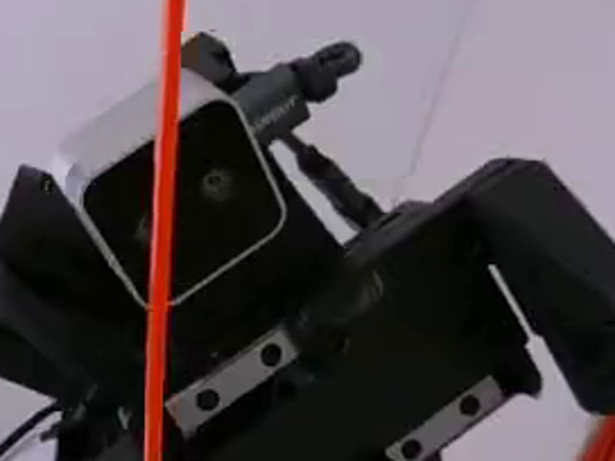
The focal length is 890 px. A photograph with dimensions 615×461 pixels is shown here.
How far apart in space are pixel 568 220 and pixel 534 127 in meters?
0.532

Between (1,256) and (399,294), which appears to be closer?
(399,294)

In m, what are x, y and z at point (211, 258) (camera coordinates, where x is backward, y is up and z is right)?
(-0.210, -0.007, -0.023)

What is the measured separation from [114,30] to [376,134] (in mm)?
276

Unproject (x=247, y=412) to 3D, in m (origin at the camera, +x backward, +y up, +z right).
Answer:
(-0.231, -0.048, -0.016)

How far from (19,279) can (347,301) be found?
110 mm

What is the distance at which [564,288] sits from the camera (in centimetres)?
20.7

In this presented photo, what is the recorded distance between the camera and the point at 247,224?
0.694ft

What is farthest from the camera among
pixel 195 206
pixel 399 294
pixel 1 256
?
pixel 1 256

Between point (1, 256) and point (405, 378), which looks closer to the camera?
point (405, 378)

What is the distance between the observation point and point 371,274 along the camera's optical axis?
0.742ft

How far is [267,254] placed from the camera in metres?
0.238

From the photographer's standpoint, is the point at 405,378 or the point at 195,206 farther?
the point at 405,378

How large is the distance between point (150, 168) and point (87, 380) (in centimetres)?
12.0

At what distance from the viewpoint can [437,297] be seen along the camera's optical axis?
23.4 centimetres

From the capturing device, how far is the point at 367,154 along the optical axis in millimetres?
908

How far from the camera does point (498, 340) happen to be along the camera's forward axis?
0.244 metres

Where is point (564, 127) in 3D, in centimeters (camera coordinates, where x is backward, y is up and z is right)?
(-68.6, 7.4, 18.1)

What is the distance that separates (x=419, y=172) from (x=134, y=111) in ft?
2.352

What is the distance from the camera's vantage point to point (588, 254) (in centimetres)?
20.0

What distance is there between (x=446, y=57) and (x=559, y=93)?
21.9 centimetres

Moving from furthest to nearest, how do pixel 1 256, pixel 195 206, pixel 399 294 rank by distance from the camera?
pixel 1 256, pixel 399 294, pixel 195 206

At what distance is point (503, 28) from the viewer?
32.25 inches
